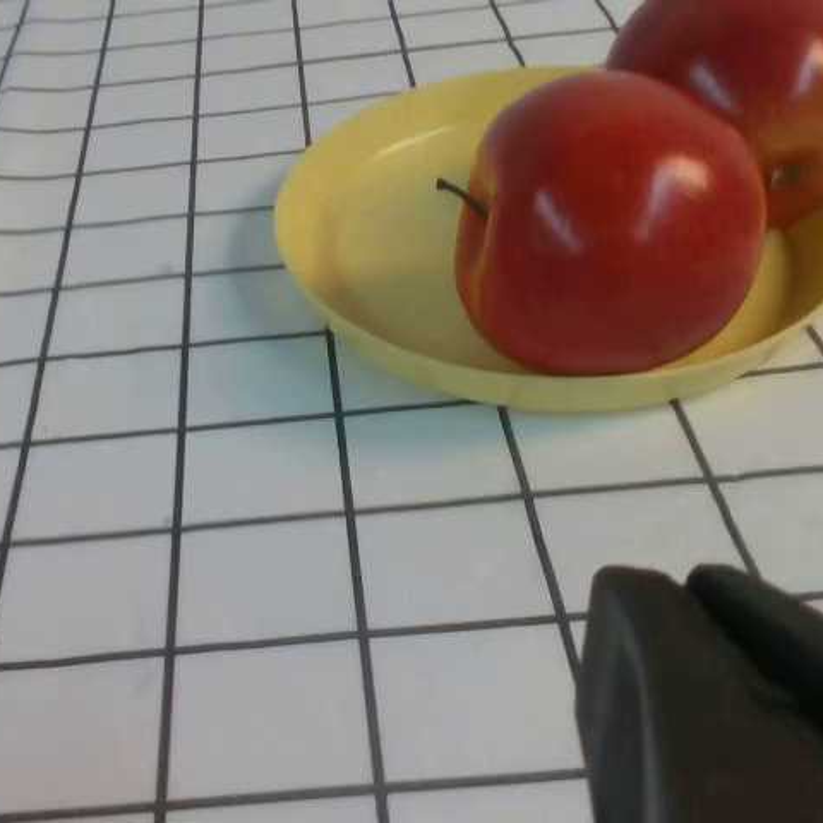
Q: Which edge of the photo, right or left, is the red apple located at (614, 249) farther from?
A: Left
Q: After turning this image 90 degrees to the left, is the red apple in the bottom or top half?
A: Top
